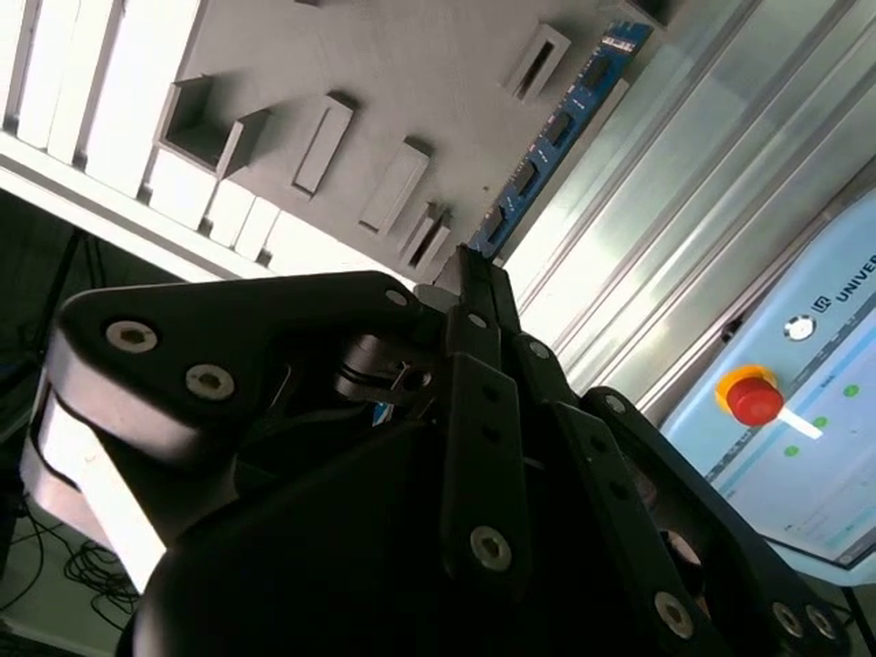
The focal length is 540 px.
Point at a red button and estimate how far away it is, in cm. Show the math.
Position in the image: (756, 403)
Opposite edges: (732, 412), (776, 390)
Size in the image = √((776 - 732)² + (412 - 390)²) = 49 px
Real size ≈ 2.7 cm
Distance = focal length × real size / size in the image = 540 × 2.7 / 49 = 29.8 cm
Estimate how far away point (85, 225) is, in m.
0.33
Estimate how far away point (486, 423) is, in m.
0.09
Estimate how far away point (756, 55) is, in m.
0.28
